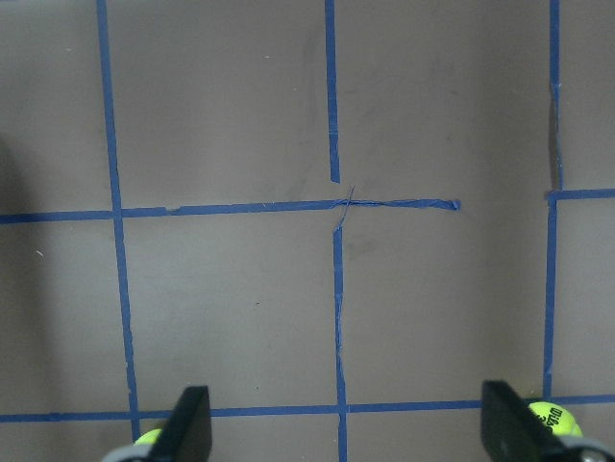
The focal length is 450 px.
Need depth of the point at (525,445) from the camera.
11.5 cm
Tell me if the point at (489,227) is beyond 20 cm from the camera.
Yep
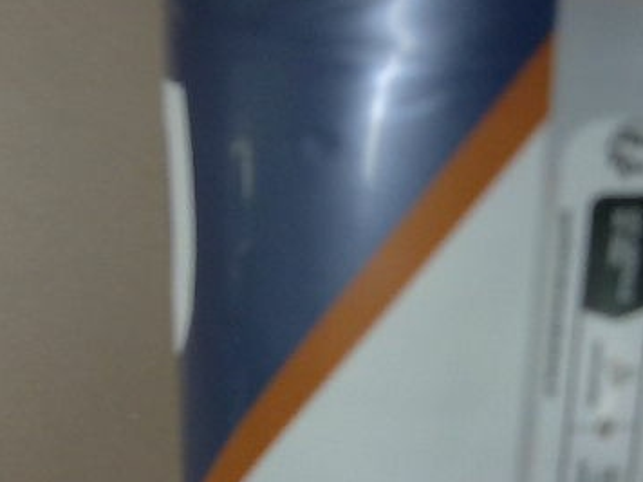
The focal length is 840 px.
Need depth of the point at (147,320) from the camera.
22.5 cm
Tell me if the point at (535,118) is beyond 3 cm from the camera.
Yep
